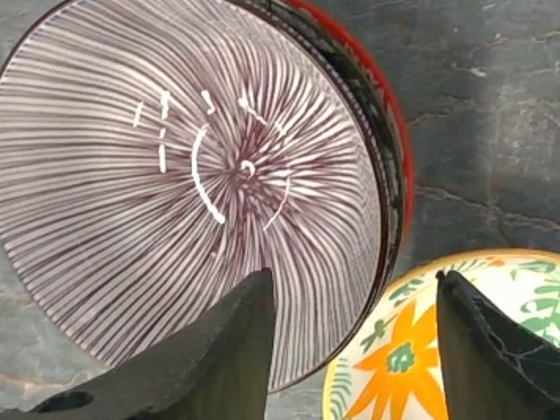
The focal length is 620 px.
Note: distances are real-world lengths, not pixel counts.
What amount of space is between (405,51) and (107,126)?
0.105 metres

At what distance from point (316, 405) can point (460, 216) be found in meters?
0.105

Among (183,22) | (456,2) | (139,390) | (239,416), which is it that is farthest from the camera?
(456,2)

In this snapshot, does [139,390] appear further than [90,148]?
No

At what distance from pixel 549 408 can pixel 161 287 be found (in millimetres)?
150

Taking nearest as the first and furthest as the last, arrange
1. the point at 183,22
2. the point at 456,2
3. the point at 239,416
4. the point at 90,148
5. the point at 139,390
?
the point at 139,390, the point at 239,416, the point at 183,22, the point at 90,148, the point at 456,2

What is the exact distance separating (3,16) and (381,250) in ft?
0.613

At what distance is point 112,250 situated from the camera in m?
0.194

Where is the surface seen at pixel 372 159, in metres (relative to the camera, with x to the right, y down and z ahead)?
(0.021, -0.012, 0.141)

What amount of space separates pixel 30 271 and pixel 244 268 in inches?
2.46

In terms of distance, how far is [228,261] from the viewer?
0.205m

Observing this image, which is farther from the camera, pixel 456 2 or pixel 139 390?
pixel 456 2

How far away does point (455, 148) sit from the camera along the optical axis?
222 millimetres

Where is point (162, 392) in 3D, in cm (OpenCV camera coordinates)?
(-1.5, 2.4, 8.2)

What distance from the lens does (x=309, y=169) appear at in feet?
0.619

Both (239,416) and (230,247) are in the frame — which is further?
(230,247)

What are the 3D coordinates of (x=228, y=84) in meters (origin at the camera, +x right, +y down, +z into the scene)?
(-0.015, -0.037, 0.186)

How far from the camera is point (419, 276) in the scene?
18.4cm

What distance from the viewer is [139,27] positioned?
0.163m

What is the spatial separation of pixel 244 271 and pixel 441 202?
3.16 inches

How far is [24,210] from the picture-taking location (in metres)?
0.182

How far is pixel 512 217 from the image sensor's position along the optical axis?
223 millimetres

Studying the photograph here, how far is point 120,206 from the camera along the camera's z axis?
0.637 feet
